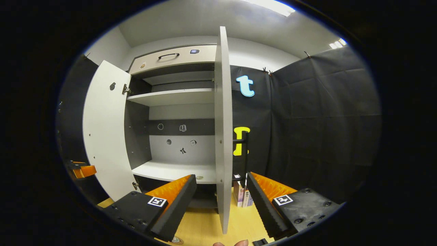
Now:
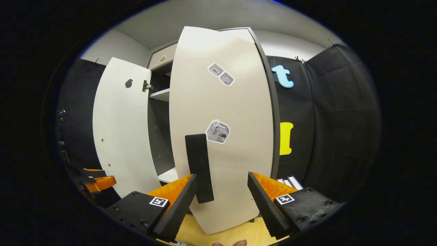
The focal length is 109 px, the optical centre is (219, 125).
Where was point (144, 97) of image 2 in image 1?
[123, 99]
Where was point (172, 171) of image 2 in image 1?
[144, 166]
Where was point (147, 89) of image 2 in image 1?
[126, 92]
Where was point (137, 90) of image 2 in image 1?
[118, 93]
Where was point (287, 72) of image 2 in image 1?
[250, 82]
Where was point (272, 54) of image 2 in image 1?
[241, 64]
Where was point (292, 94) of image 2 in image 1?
[252, 102]
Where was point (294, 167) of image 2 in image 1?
[254, 167]
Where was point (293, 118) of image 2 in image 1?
[249, 123]
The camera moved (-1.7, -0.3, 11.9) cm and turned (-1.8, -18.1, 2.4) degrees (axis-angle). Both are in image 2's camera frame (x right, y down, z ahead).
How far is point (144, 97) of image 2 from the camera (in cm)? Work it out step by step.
Match in image 1: (123, 99)
Lens distortion: too large to triangulate
Depth by eye ≈ 38.5 cm
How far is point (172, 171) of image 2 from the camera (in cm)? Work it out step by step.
Match in image 1: (144, 166)
Lens distortion: too large to triangulate
Depth by eye ≈ 52.4 cm
